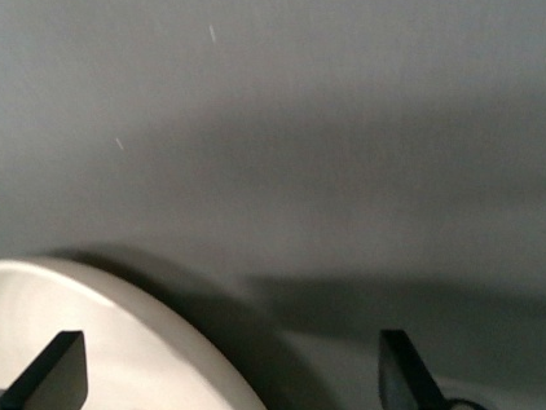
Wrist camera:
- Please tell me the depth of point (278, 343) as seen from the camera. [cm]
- 18.5 cm.
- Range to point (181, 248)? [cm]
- 18.6 cm.
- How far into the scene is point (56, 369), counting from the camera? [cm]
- 13.4 cm.
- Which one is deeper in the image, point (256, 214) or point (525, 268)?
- Point (256, 214).
